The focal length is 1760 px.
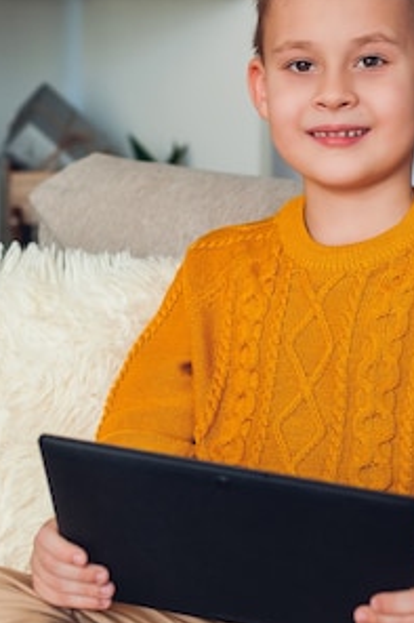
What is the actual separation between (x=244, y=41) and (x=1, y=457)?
112 cm

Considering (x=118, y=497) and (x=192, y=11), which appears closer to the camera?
(x=118, y=497)

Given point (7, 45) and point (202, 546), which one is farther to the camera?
point (7, 45)

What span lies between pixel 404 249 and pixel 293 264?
9cm

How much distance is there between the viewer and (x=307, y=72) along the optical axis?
4.40 ft

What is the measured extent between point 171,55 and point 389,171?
1.22m

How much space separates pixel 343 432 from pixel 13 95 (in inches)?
56.1

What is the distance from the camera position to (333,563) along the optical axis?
108cm

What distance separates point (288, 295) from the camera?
135 cm

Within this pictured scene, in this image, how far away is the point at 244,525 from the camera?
1083 millimetres

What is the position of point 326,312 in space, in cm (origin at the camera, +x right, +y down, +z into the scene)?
(9, 0, 133)

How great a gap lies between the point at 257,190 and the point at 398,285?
30cm

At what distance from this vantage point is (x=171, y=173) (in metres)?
1.66

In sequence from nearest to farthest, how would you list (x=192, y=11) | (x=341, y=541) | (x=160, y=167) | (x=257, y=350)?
(x=341, y=541) < (x=257, y=350) < (x=160, y=167) < (x=192, y=11)

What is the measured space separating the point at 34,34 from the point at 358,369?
4.70 ft

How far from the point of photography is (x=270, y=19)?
4.46 ft

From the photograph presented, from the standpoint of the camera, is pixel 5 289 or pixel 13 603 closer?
pixel 13 603

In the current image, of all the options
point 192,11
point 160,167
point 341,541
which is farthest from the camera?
point 192,11

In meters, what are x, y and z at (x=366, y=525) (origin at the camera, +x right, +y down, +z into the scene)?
(0.09, 0.12, 1.03)

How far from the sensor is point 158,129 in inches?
100

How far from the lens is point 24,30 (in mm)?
2600

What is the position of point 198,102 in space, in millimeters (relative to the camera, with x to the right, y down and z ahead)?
(-12, -297, 2502)

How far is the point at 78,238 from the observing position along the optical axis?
5.44 feet
